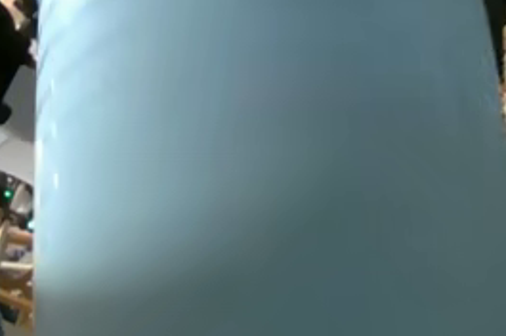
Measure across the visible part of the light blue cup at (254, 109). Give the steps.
Real span ≈ 5.9 cm
Edge pixels: (39, 109), (499, 109)
Apparent span = 499 − 39 = 460 px
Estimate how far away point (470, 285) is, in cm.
6.6
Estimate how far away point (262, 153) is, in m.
0.064
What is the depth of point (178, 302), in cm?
6.1
